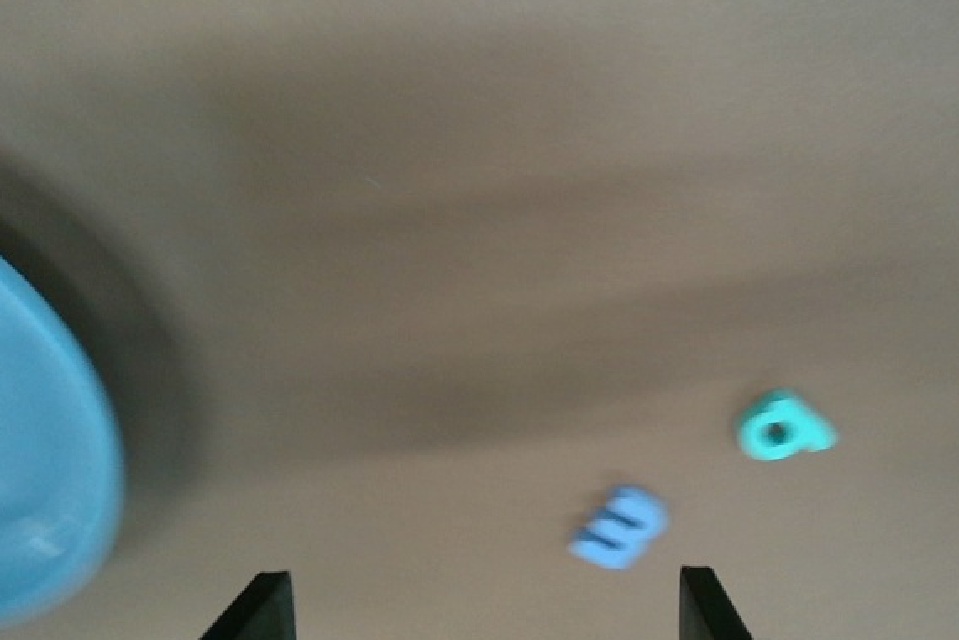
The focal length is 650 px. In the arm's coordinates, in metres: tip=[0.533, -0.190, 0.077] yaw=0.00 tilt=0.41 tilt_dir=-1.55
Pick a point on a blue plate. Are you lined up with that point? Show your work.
Blue plate: pixel (52, 432)
Going straight down, the gripper lands at: (499, 392)
Gap right in the picture ≈ -0.162 m
Gap up in the picture ≈ -0.008 m
Picture right, in the arm's axes = (cos(yaw), sin(yaw)) = (cos(0.00), sin(0.00)) = (1.000, 0.000)
Picture up, in the arm's axes = (-sin(yaw), cos(yaw)) = (0.000, 1.000)
Move = gap right × picture right + gap up × picture up = -0.162 × (1.000, 0.000) + (-0.008) × (0.000, 1.000) = (-0.162, -0.008) m
Target = tip + move = (0.533, -0.190) + (-0.162, -0.008) = (0.371, -0.198) m
Length of the move = √((-0.162)² + (-0.008)²) = 0.162 m
Lined up (within 0.02 m)? 0.162 ≥ 0.02, so no
